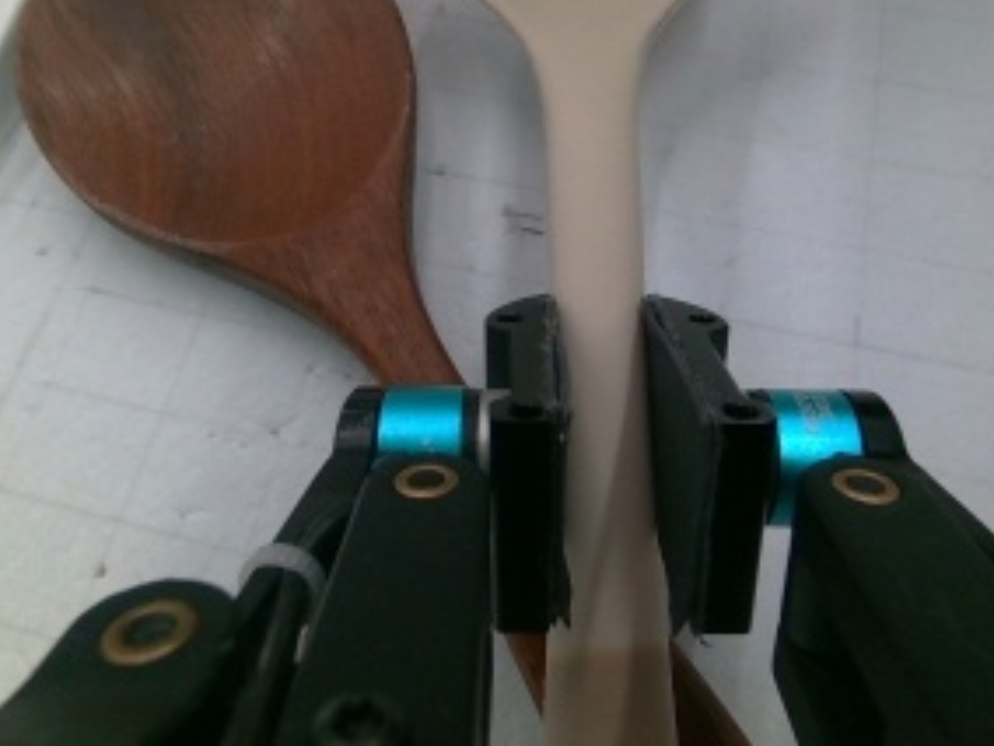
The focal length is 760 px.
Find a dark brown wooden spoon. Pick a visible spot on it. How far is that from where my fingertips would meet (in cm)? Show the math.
Where the fingertips would meet: at (589, 375), depth ≈ 11.4 cm
Dark brown wooden spoon: at (218, 85), depth ≈ 15.2 cm
Forward = object depth - fingertip depth = 15.2 - 11.4 = 3.8 cm
Right of the fingertips ≈ -7.1 cm
Down from the fingertips ≈ -5.6 cm
Distance = sqrt(forward^2 + right^2 + down^2) = sqrt(3.8^2 + (-7.1)^2 + (-5.6)^2) = 9.8 cm
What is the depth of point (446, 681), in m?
0.046
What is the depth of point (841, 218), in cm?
14.4
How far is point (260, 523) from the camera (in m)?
0.129
